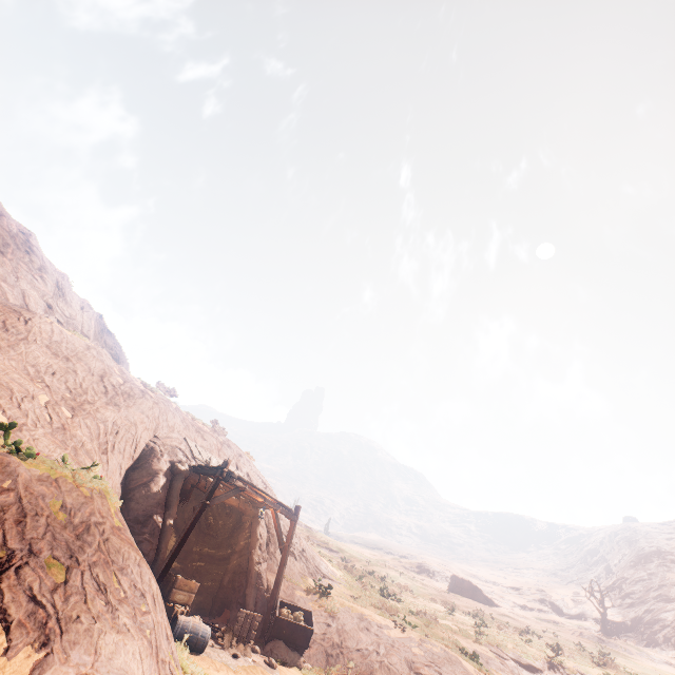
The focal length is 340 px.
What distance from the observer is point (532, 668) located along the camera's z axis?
19328 millimetres

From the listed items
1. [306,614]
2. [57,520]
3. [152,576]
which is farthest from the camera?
[306,614]

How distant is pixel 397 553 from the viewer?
67688mm

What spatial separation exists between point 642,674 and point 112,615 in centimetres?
3948

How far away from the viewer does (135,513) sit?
11211 millimetres

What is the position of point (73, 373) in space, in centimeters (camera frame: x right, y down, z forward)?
(-1029, 142, 1315)

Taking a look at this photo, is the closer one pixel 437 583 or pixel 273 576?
pixel 273 576

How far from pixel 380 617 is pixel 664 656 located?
157ft

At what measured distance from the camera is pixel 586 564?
70.8 metres

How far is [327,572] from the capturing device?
62.3 feet

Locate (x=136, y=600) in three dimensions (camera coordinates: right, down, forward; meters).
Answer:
(-3.51, 4.59, 5.89)

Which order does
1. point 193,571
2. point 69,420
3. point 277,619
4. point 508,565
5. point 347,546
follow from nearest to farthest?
point 69,420 → point 277,619 → point 193,571 → point 347,546 → point 508,565

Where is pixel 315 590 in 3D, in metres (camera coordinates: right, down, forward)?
(-1.02, 11.96, 15.98)

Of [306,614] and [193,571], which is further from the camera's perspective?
[193,571]

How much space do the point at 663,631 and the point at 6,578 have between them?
65844 mm

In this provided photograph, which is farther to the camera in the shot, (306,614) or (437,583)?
(437,583)

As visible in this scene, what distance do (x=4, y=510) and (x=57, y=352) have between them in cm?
984

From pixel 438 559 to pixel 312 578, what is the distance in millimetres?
71436

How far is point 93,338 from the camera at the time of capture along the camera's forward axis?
4028 cm

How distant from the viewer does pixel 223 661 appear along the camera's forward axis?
9.27 m

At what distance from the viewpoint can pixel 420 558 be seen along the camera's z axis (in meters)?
66.9

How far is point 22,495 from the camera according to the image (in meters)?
5.88

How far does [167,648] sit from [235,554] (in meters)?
10.4
